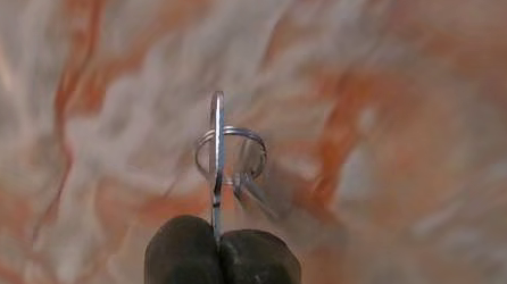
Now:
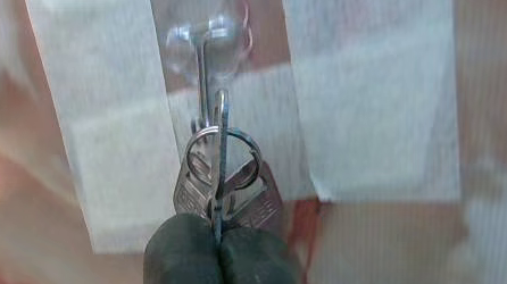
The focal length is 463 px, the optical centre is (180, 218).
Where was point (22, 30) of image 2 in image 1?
out of view
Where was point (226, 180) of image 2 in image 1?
moved
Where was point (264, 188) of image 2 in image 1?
moved
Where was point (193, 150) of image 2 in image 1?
moved
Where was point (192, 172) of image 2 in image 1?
moved
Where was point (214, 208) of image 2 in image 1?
moved
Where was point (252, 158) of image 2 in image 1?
moved
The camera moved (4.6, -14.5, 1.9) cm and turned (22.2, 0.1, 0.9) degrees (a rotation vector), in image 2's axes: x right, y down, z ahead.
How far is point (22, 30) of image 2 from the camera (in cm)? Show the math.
In image 1: out of view, so can't triangulate
Depth by eye ≈ 12.1 cm
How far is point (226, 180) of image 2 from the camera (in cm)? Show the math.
In image 1: it moved, so can't triangulate
Depth by eye ≈ 11.7 cm
